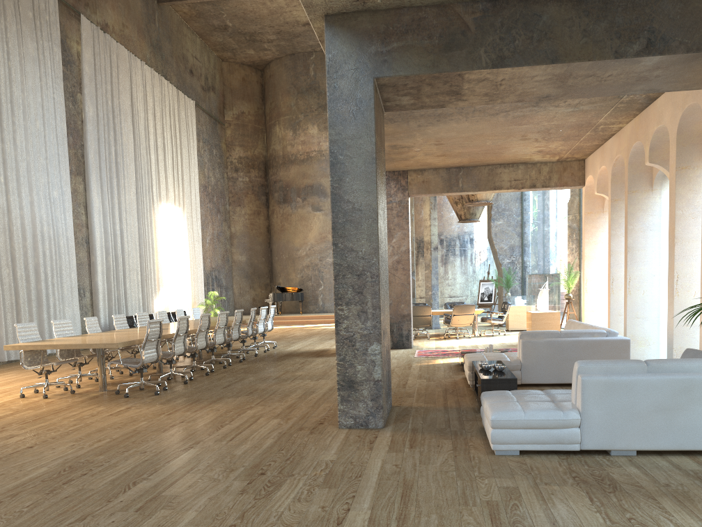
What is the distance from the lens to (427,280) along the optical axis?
1950 cm

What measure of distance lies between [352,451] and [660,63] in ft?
14.4

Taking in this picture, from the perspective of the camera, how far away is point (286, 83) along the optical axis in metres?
28.1

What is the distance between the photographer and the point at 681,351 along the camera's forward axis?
807cm

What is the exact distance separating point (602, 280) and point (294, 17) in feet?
54.6

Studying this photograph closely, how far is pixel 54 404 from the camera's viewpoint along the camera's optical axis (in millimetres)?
7662

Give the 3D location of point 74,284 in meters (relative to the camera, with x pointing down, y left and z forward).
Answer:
(0.52, 6.93, 15.41)

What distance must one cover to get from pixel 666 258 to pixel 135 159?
71.4 ft

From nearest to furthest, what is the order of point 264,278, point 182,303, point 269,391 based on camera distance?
point 269,391 < point 182,303 < point 264,278

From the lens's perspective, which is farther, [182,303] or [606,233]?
[182,303]

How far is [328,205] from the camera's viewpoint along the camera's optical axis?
90.1 feet

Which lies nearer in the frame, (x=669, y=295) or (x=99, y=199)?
(x=669, y=295)

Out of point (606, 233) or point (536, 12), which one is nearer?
point (536, 12)

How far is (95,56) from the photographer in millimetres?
17398

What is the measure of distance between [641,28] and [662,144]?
4.12 meters

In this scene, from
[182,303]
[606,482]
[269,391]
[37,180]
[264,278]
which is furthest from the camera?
[264,278]

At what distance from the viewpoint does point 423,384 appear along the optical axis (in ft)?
27.4

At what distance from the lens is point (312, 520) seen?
11.2ft

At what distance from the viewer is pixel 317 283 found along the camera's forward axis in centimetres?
2732

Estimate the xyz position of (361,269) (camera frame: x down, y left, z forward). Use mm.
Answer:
(60, -102, 5827)

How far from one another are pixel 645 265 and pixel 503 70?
5.77 metres

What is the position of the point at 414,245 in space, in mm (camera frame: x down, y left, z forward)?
(-565, -2072, 20371)

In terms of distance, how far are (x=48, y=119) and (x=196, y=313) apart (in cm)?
568
